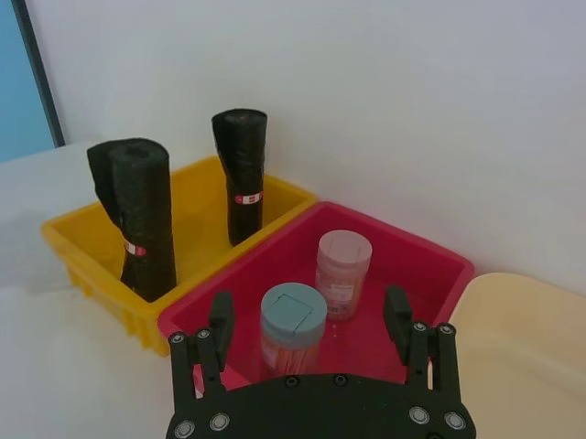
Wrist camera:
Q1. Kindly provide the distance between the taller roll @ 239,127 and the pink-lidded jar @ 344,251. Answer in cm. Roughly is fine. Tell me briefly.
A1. The taller roll @ 239,127 and the pink-lidded jar @ 344,251 are 15 centimetres apart.

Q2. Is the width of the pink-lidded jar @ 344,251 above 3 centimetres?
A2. yep

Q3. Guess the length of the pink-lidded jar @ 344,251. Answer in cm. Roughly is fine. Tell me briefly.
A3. Along its longest axis, the pink-lidded jar @ 344,251 measures 9 centimetres.

